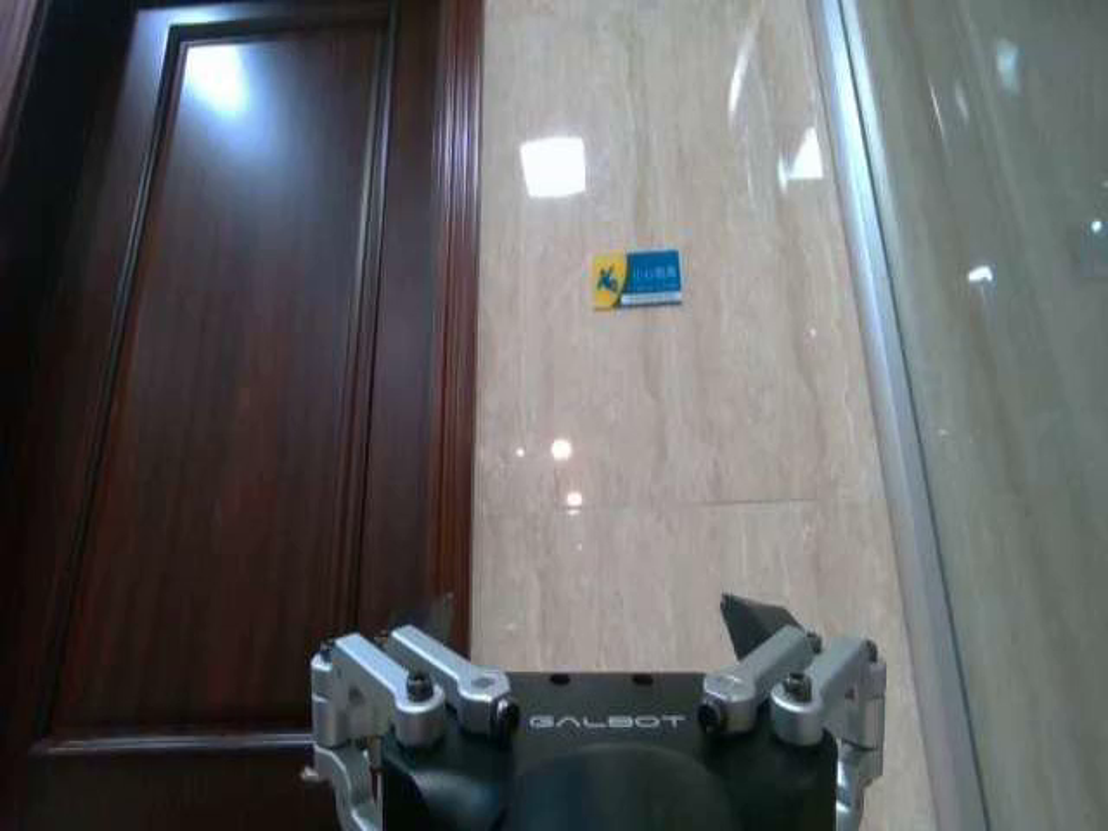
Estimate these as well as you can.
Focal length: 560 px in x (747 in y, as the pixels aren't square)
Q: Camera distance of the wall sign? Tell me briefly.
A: 76.2 cm or so.
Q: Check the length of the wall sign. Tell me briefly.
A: 11.7 cm end to end.
